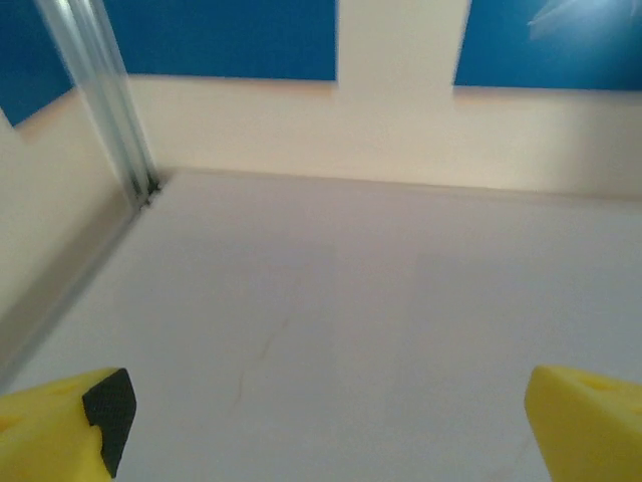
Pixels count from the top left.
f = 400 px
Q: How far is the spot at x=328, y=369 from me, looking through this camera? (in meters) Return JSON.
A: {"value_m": 0.318}
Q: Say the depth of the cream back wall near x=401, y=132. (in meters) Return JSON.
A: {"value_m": 0.459}
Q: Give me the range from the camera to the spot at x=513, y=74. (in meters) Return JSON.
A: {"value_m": 0.399}
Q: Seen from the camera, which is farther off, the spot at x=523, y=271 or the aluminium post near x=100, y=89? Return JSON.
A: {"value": "aluminium post near x=100, y=89"}
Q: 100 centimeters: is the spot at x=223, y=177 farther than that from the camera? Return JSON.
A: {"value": false}
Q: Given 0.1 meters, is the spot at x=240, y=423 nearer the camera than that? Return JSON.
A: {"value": false}
